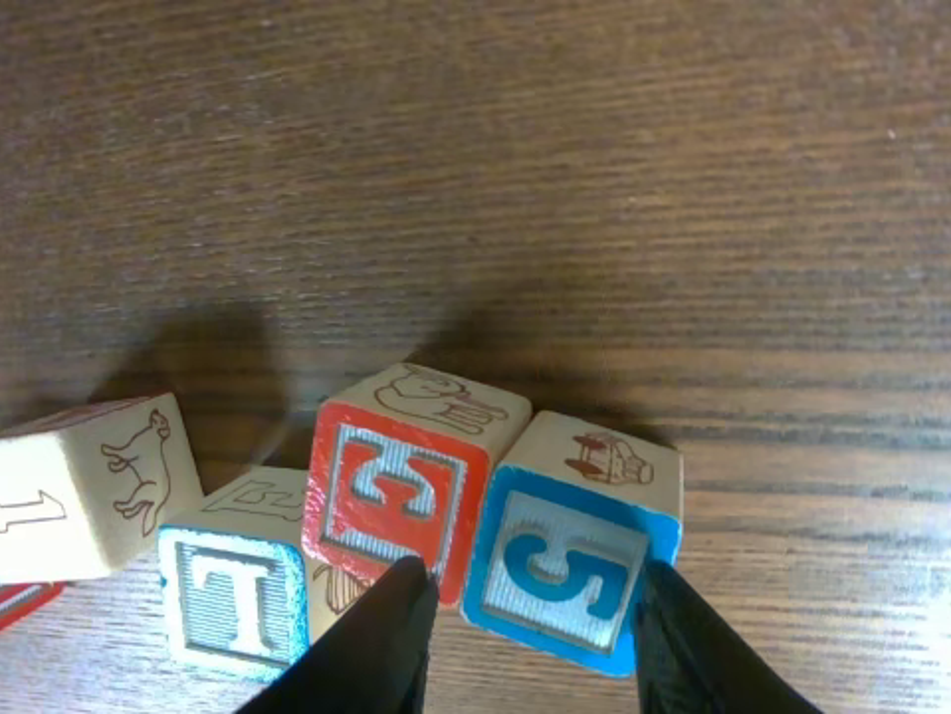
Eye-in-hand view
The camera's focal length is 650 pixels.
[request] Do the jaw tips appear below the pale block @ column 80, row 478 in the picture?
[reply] Yes.
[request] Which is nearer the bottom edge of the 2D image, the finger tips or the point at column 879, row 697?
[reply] The point at column 879, row 697 is nearer the bottom of the 2D image than the finger tips.
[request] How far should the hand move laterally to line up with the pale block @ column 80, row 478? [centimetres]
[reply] For the pale block @ column 80, row 478: 8.6 cm left.
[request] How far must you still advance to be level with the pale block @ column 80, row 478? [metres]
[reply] The pale block @ column 80, row 478 is 0.028 m ahead.
